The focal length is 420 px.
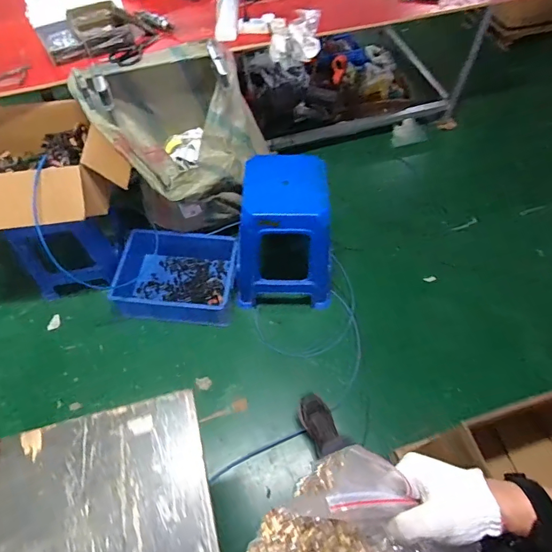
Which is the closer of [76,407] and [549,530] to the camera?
[549,530]

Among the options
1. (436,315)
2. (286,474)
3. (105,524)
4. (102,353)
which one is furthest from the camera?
(436,315)

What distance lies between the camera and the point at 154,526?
0.727m

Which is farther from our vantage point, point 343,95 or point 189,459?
point 343,95

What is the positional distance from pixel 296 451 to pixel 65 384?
0.925m

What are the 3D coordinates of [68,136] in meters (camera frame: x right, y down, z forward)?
(-0.796, -0.532, 1.600)

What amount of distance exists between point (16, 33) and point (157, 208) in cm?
80.1

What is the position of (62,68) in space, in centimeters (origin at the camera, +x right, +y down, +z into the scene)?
(-75.1, -72.8, 146.9)

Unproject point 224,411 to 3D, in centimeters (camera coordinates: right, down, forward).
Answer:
(-19.5, 51.3, 158.5)

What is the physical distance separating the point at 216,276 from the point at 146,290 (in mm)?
318

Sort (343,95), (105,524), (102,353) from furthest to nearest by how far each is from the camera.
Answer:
(343,95) > (102,353) > (105,524)

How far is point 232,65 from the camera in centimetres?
156.0

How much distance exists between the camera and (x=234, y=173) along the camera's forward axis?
1695mm

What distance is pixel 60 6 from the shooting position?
5.303 ft

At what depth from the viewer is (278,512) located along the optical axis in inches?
19.89

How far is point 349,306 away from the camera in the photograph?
1.860m

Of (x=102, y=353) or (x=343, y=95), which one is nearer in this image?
(x=102, y=353)

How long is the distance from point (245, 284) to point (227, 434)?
610mm

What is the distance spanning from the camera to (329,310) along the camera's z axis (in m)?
1.768

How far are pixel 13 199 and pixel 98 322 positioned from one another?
0.569m

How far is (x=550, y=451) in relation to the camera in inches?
54.49

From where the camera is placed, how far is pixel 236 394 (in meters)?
1.640

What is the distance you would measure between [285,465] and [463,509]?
1.219 m
